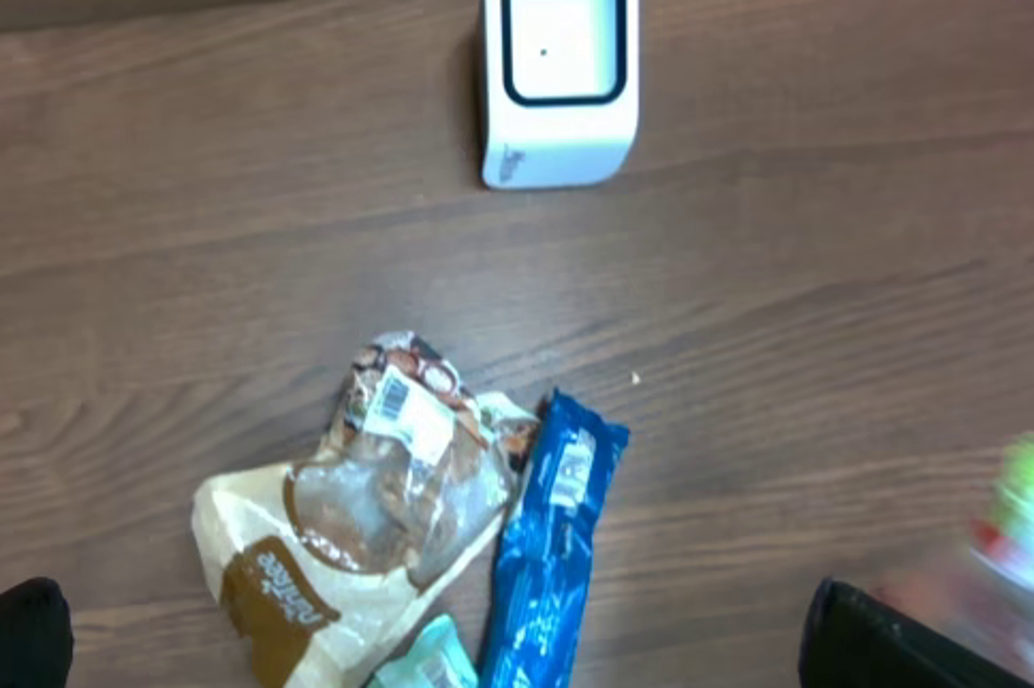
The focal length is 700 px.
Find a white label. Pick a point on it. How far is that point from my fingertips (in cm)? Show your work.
Where the fingertips would meet: pixel (420, 622), depth ~ 9.5 cm
White label: pixel (411, 417), depth ~ 39.2 cm
Ahead = object depth - fingertip depth = 39.2 - 9.5 = 29.7 cm
Right of the fingertips ~ -0.8 cm
Down from the fingertips ~ -1.1 cm
Straight-line distance = sqrt(ahead**2 + right**2 + down**2) = sqrt(29.7**2 + (-0.8)**2 + (-1.1)**2) = 29.7 cm
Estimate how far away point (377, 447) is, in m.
0.39
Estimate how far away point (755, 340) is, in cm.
45.3
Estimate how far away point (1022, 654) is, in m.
0.43
